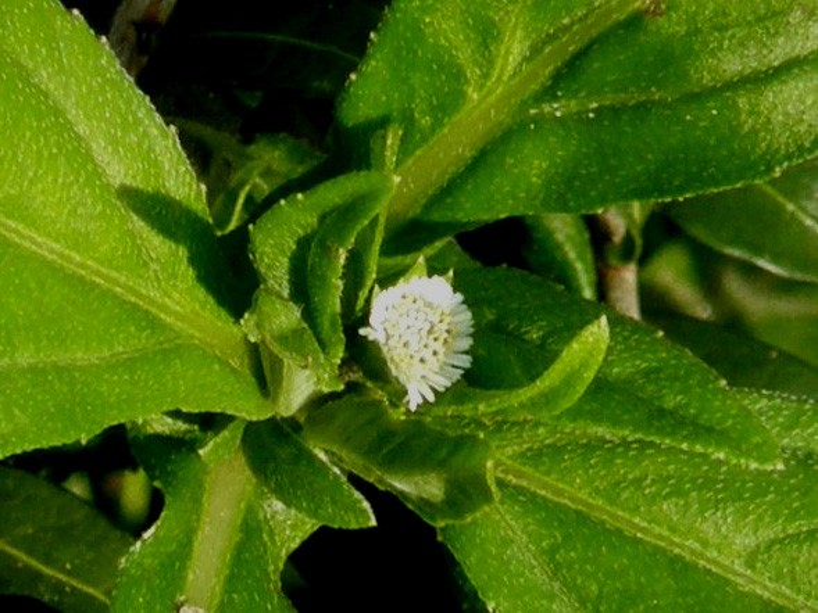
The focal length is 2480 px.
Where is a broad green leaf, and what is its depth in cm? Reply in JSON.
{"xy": [621, 380], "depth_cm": 14.5}
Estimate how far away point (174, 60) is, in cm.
18.4
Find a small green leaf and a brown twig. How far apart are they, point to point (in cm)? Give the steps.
Small green leaf: pixel (311, 280), depth ≈ 13.8 cm
Brown twig: pixel (617, 269), depth ≈ 19.3 cm
Offset in the image plane ≈ 2.2 cm
Depth offset = 19.3 - 13.8 = 5.5 cm
Straight-line distance = sqrt(offset in the image plane^2 + depth offset^2) = sqrt(2.2^2 + 5.5^2) = 5.9 cm
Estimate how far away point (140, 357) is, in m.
0.14
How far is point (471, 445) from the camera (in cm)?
13.3
